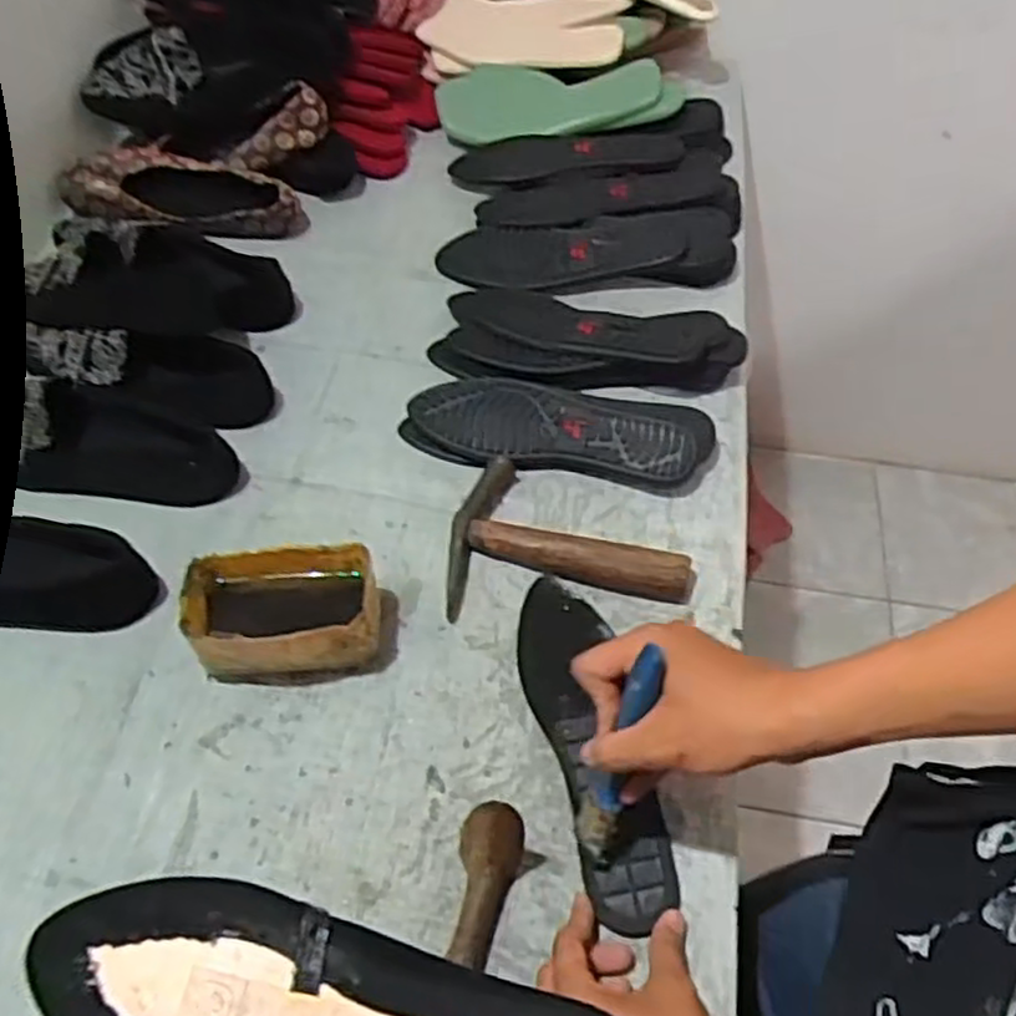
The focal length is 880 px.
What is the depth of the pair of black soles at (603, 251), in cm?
85.3
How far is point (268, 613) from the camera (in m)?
0.573
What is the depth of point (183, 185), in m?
0.837
